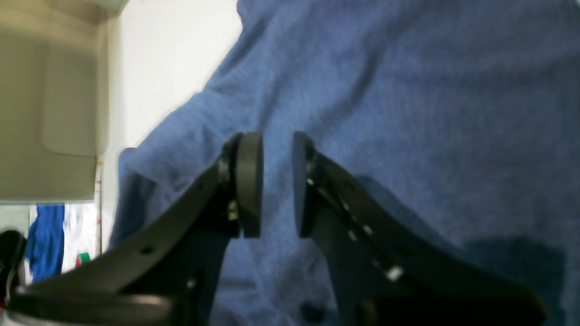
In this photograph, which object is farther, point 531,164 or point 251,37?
point 251,37

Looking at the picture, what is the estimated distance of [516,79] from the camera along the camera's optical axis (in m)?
0.13

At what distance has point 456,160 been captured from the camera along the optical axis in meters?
0.14

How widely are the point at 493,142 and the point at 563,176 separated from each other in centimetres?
3.2

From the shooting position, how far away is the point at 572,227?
114 mm

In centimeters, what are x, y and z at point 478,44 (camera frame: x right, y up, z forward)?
(10.8, 6.8, 14.0)

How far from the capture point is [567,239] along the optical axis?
0.12 m

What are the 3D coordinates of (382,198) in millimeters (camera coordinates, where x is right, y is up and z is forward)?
(62, -24, 166)

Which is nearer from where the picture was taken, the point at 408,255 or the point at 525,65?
the point at 408,255

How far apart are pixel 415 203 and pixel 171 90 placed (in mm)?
342

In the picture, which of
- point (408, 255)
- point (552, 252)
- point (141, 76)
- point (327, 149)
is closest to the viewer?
point (408, 255)

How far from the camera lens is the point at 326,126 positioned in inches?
7.75

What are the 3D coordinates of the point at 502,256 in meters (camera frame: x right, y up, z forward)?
(0.112, -0.049, 0.129)

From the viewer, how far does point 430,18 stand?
0.16 m

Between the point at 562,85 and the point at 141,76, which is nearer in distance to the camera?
the point at 562,85

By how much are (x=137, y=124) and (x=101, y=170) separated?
0.534 ft

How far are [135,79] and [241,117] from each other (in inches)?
11.81

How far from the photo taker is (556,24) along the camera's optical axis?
120 millimetres

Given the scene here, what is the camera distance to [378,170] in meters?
0.17

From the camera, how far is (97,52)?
0.50m

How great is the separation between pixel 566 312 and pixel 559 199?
5.2cm

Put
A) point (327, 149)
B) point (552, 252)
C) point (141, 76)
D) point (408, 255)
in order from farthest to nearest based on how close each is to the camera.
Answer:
point (141, 76) → point (327, 149) → point (552, 252) → point (408, 255)

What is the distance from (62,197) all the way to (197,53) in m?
0.39
